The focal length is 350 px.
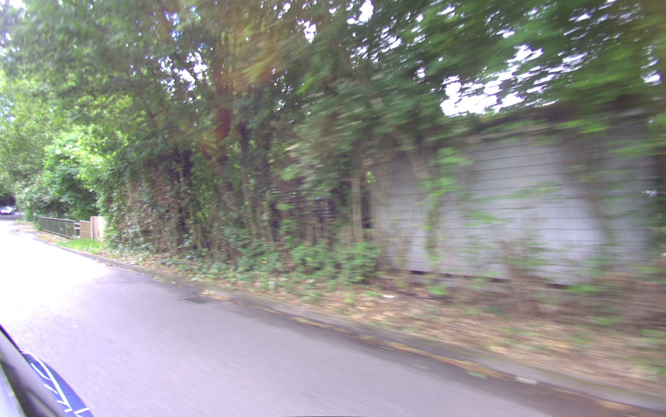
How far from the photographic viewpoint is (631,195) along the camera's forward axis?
3372mm

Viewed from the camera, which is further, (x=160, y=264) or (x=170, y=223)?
(x=170, y=223)

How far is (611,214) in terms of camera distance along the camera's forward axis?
333cm

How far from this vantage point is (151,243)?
1081cm

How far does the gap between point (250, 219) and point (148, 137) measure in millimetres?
3436

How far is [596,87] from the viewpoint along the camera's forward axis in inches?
123

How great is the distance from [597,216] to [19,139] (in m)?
40.4

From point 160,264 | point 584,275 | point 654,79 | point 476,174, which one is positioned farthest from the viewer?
point 160,264

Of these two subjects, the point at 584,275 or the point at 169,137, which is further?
the point at 169,137

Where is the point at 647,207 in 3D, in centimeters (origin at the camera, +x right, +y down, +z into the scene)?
(294, 0, 318)

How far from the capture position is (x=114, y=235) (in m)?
12.3

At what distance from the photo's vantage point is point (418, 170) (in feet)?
15.4

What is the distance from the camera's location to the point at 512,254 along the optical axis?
4.01 meters

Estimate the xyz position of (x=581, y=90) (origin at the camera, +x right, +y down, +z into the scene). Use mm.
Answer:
(2245, -1005, 3066)

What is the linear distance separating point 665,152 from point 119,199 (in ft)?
44.8

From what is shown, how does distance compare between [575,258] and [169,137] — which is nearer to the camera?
[575,258]

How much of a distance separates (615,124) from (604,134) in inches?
6.2

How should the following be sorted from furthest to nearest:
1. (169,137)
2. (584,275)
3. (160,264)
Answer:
(160,264) > (169,137) > (584,275)

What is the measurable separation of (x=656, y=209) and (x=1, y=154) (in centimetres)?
3957

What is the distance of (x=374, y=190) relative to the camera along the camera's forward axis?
579 cm

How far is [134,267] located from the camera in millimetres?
9041

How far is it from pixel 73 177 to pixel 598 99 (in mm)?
18851

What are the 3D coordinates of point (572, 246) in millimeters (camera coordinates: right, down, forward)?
(2927, 450, 4137)
